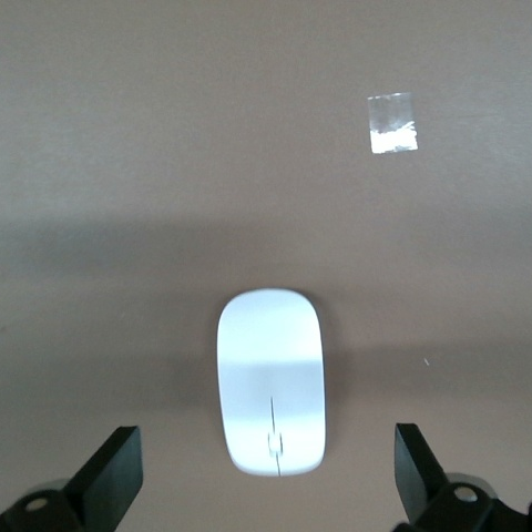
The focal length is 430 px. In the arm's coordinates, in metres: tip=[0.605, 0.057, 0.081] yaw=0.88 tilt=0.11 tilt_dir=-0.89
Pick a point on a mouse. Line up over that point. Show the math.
Mouse: at (269, 382)
Spot straight below the gripper: (282, 351)
Gap right in the image ~ -0.007 m
Gap up in the image ~ -0.020 m
Image right, in the arm's axes = (cos(yaw), sin(yaw)) = (cos(0.88), sin(0.88)) = (0.637, 0.771)
Image up, in the arm's axes = (-sin(yaw), cos(yaw)) = (-0.771, 0.637)
Move = gap right * image right + gap up * image up = -0.007 * (0.637, 0.771) + (-0.020) * (-0.771, 0.637) = (0.011, -0.018) m
Target = tip + move = (0.605, 0.057) + (0.011, -0.018) = (0.616, 0.039) m
Distance to move = sqrt(0.011**2 + (-0.018)**2) = 0.021 m
Lined up before the move (within 0.02 m)? 0.021 >= 0.02, so no
